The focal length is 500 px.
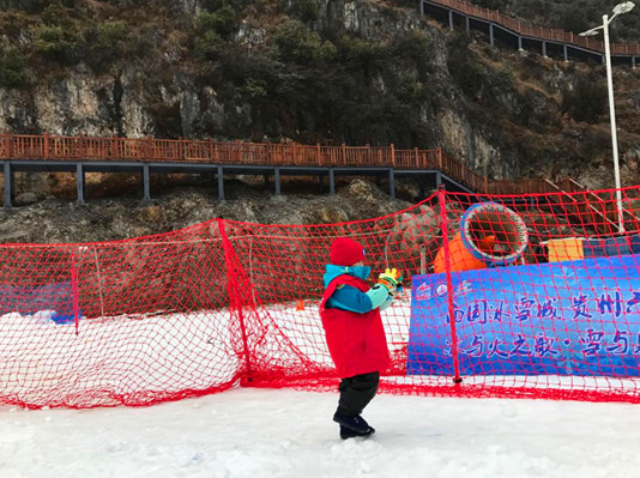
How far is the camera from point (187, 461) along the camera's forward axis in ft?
9.42

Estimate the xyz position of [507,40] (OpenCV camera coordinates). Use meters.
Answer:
(14.60, -15.48, 38.16)

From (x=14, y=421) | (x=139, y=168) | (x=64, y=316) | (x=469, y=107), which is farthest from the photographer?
(x=469, y=107)

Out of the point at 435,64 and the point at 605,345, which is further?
the point at 435,64

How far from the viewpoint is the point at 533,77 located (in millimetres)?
34333

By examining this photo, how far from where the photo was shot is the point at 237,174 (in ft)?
68.9

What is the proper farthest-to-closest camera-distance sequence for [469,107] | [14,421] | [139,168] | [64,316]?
[469,107] > [139,168] > [64,316] > [14,421]

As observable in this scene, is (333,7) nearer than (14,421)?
No

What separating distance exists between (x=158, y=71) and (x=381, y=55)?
463 inches

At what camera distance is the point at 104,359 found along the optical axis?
6.81 meters

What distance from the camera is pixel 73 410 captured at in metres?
4.50

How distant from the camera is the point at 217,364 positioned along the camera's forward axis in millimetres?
6151

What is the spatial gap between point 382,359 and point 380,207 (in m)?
17.5

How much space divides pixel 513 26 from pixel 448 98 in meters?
14.8

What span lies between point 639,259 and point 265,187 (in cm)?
1822

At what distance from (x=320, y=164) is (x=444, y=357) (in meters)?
16.2

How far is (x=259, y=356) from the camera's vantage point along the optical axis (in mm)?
5506

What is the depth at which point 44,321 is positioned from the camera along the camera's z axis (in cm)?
1023

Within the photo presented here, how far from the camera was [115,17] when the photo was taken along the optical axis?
2589cm

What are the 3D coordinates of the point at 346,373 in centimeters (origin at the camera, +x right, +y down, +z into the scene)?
(16, 81, 302)

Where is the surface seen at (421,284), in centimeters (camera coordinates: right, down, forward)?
(109, 49, 534)

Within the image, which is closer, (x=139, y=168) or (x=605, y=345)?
(x=605, y=345)

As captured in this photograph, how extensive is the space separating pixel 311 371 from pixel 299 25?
2490 centimetres
